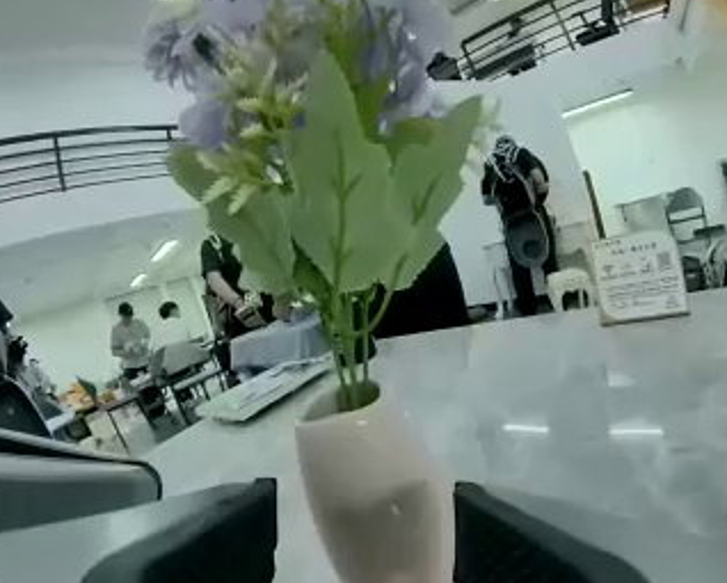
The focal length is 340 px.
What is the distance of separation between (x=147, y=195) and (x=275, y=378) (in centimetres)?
441.6

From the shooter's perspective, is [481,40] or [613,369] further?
[481,40]

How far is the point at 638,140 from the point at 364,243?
525.3 centimetres

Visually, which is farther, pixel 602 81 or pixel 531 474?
pixel 602 81

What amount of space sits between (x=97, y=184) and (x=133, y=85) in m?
1.446

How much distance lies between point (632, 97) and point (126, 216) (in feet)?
21.168

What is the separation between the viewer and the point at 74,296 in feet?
12.974

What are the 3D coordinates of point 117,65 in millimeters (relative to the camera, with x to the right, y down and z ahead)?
(-3121, -2974, 3483)

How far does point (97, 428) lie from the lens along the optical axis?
129.92 inches

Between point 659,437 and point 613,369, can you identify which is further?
point 613,369

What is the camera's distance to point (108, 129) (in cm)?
346.1

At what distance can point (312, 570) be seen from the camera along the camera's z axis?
7.02 inches

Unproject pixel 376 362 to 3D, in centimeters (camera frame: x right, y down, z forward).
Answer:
(2.2, 12.4, 59.4)

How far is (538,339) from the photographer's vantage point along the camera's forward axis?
1.499 ft

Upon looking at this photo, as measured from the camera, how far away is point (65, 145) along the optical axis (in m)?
3.109

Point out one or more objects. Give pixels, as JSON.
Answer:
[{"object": "pale vase", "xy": [371, 515]}]

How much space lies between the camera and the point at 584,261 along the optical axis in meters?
2.596

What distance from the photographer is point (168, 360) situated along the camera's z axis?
2.978 m
